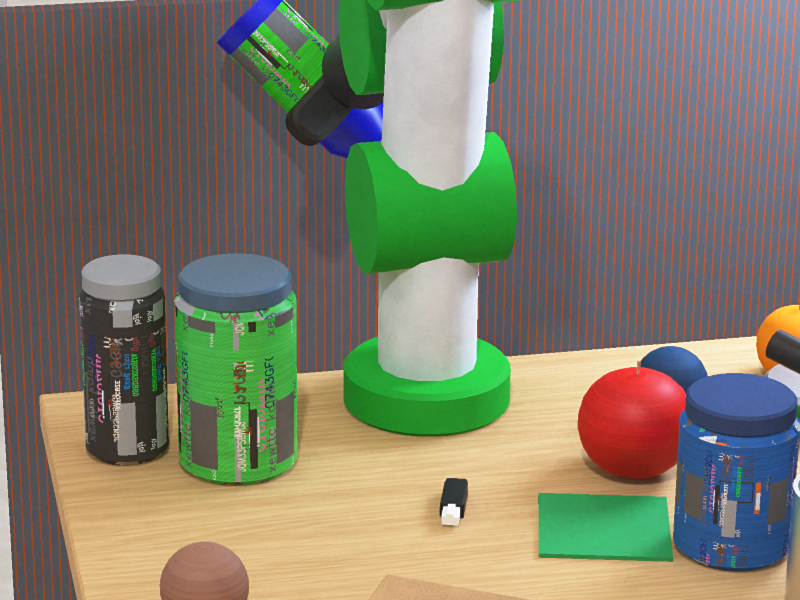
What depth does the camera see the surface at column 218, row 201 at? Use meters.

About 2.27 metres

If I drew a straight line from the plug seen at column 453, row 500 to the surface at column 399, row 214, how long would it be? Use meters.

About 0.21 metres

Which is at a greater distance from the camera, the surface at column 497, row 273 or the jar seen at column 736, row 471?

The surface at column 497, row 273

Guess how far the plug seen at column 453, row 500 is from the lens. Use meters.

About 1.76 metres

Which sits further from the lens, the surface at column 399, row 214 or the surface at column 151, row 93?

The surface at column 151, row 93

